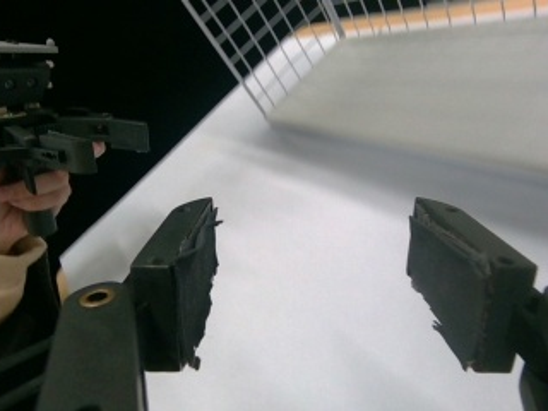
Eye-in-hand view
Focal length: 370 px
Prompt: Estimate how far from the lens pixel (16, 136) is. In centimeters, please.
Response: 27.0cm

Prompt: which one closer to camera, pixel (511, 148) or pixel (23, 194)?
Response: pixel (511, 148)

Prompt: Looking from the camera, how much further away is pixel (242, 127) than pixel (405, 279)? In centimeters, please.
Response: 26.3cm

Prompt: What's the camera's distance to pixel (468, 298)? In centimeters, please.
Response: 7.5cm

Prompt: What depth does the camera see pixel (512, 141) at? In centimeters, please.
Response: 23.6cm

Prompt: How long would a straight line from pixel (511, 148) to pixel (468, 298) be? In centimeters, please.
Response: 20.2cm

Prompt: Judging from the image, how far is pixel (16, 136) from pixel (512, 141)? In centimeters, please.
Response: 34.2cm

